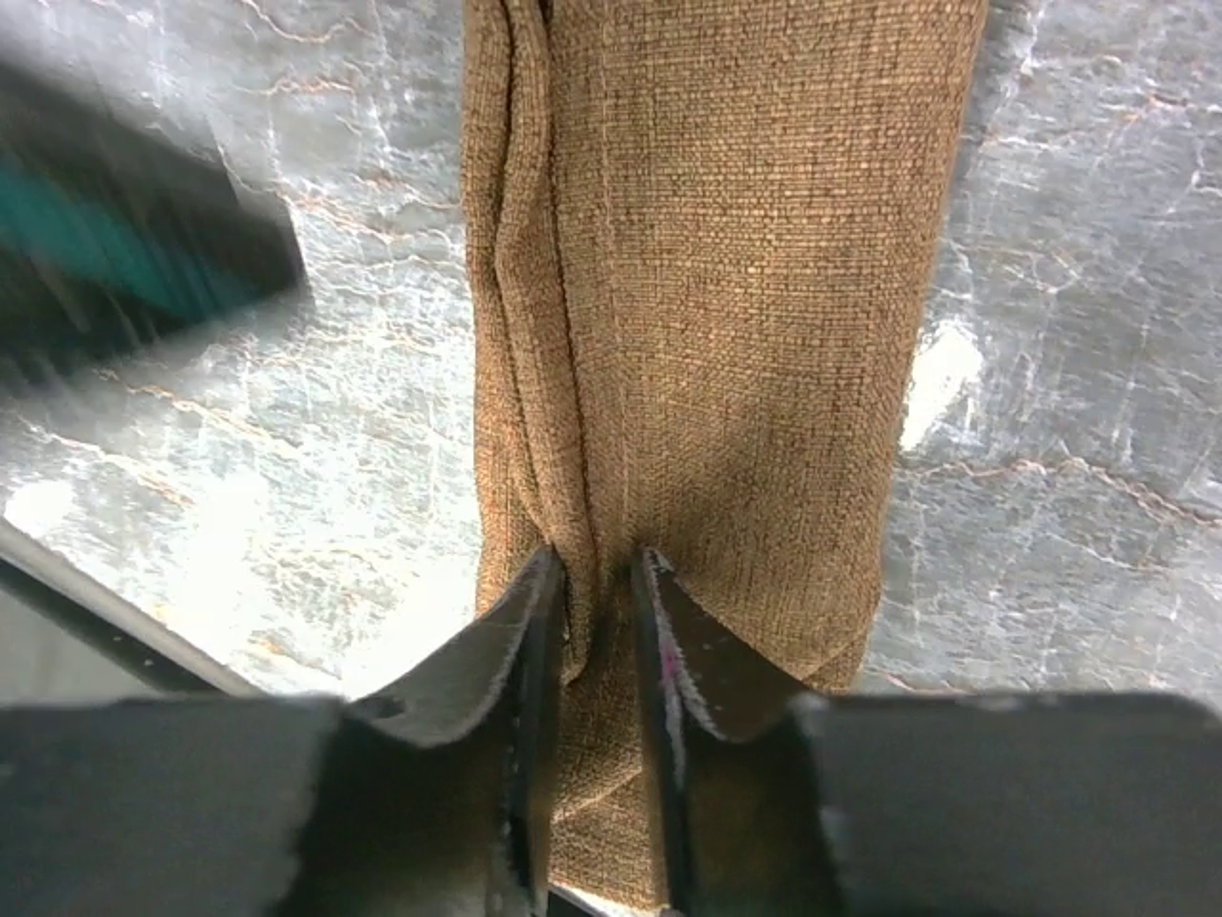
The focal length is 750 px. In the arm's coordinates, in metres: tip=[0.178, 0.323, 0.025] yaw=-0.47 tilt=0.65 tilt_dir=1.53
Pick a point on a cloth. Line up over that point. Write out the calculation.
Cloth: at (707, 180)
Going straight down, the gripper lands at: (597, 564)
Gap right in the image: about 0.020 m
Gap up in the image: about 0.072 m
Image right, in the arm's axes = (cos(yaw), sin(yaw)) = (cos(-0.47), sin(-0.47)) = (0.892, -0.453)
Image up, in the arm's axes = (-sin(yaw), cos(yaw)) = (0.453, 0.892)
Move = gap right * image right + gap up * image up = 0.020 * (0.892, -0.453) + 0.072 * (0.453, 0.892) = (0.050, 0.055) m
Target = tip + move = (0.178, 0.323) + (0.050, 0.055) = (0.228, 0.378) m
Distance to move = sqrt(0.050^2 + 0.055^2) = 0.074 m
Lined up already (within 0.02 m)? 0.074 >= 0.02, so no
